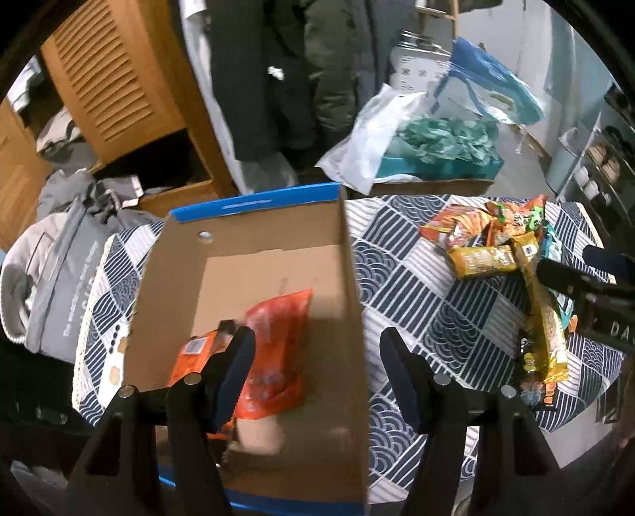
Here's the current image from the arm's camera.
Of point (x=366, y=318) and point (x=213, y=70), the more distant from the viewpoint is point (x=213, y=70).
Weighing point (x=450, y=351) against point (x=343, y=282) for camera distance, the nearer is point (x=450, y=351).
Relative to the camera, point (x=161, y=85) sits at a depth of 37.4 centimetres.
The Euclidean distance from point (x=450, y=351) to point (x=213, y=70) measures 63.7 centimetres.
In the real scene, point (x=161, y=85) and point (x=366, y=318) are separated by 67.1 centimetres, point to point.
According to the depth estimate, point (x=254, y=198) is 25.9 centimetres from the camera.
